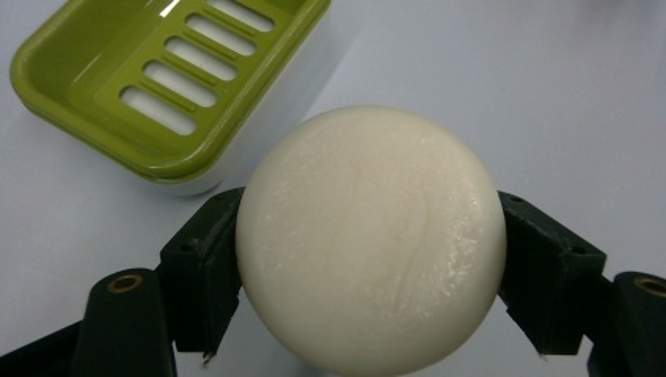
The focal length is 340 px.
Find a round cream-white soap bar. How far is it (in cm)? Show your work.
Location: (371, 236)
Opposite edges: (236, 241), (504, 241)
Apparent size = 504 - 236 = 268 px
Physical size ≈ 6.0 cm
Depth = focal length * physical size / apparent size = 340 * 6.0 / 268 = 7.6 cm
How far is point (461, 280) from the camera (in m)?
0.072
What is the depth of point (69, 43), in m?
0.149
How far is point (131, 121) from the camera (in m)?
0.159
